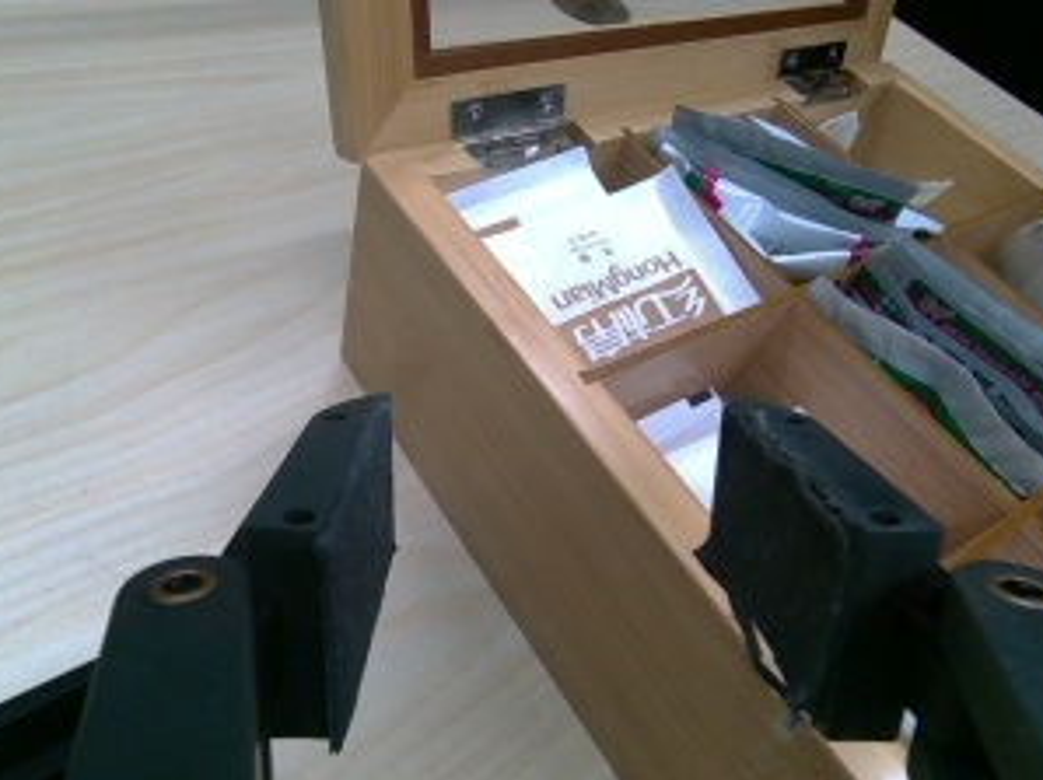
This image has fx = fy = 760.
### Teleop here, how wide is the hinge at (512, 124) so I can set the jaws (cm)? Just the number.
1.9

### So how far is the lid at (418, 54) from the hinge at (512, 124) (cm)? Just the number.
3.4

